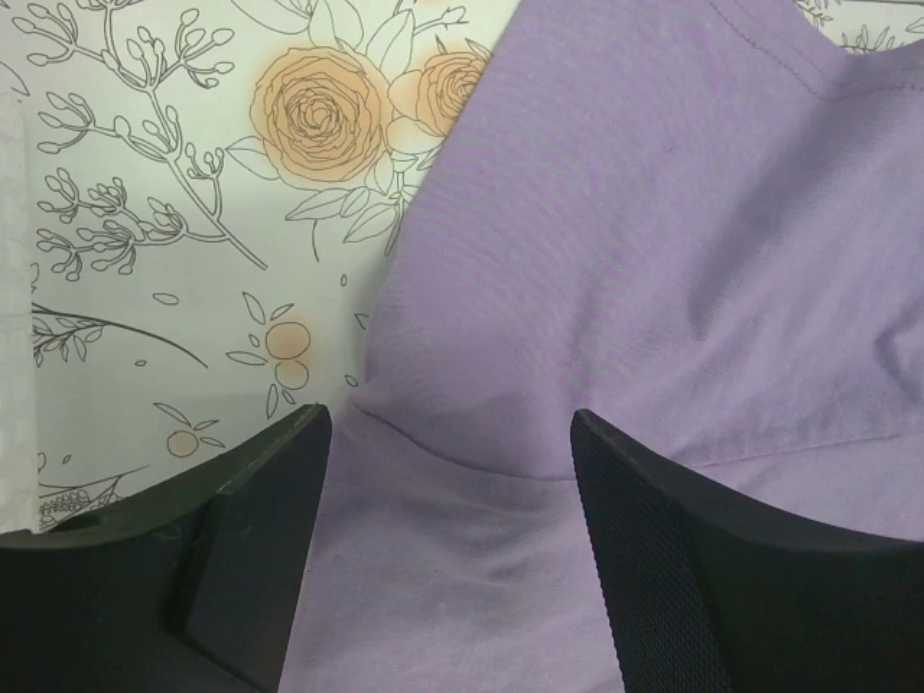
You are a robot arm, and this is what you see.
**For the purple t-shirt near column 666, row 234, what's the left/right correction for the gripper, in metres? Leave out the unit. Use signs: + is right.**
+0.069

**I want to know how far the purple t-shirt is from the camera. Use metres. Leave out the unit.**
0.178

